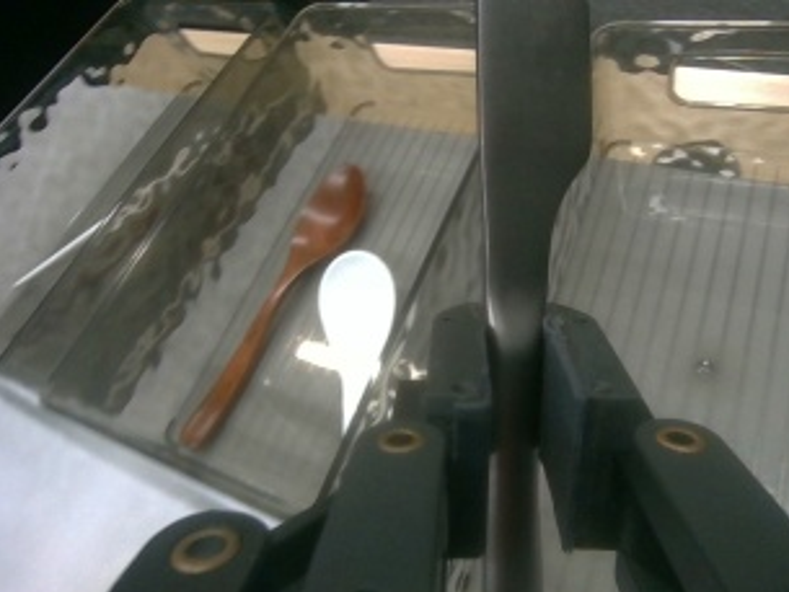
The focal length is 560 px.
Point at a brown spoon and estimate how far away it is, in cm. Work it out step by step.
Location: (332, 213)
Edges: (182, 440), (361, 171)
Apparent size = sqrt((361 - 182)**2 + (440 - 171)**2) = 323 px
Actual size ~ 17.9 cm
Distance = focal length * actual size / apparent size = 560 * 17.9 / 323 = 31.0 cm
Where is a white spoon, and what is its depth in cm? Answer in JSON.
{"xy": [355, 285], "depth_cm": 29.6}
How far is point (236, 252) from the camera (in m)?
0.34
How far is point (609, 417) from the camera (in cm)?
7.3
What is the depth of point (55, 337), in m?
0.28
